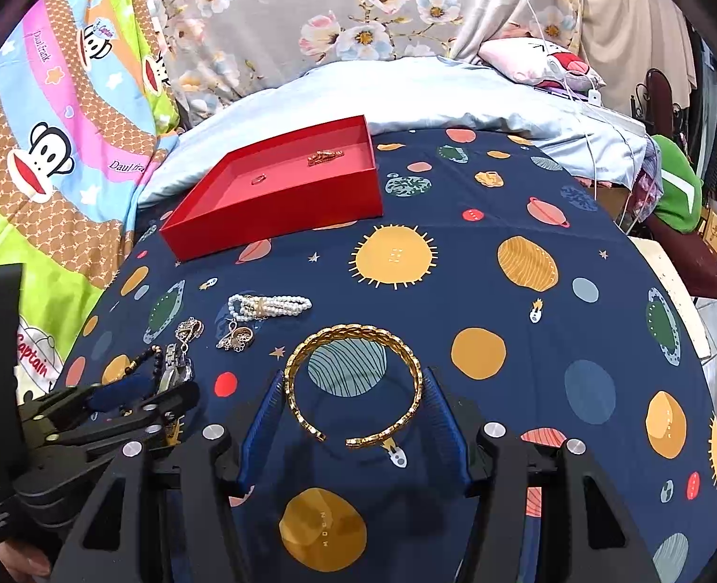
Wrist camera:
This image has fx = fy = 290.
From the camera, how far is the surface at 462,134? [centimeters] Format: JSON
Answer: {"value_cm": 39.2}
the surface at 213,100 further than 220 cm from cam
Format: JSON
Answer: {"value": false}
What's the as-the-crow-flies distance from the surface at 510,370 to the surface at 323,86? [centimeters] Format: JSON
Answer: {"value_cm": 104.9}
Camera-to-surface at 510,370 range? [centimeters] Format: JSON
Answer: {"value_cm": 15.0}
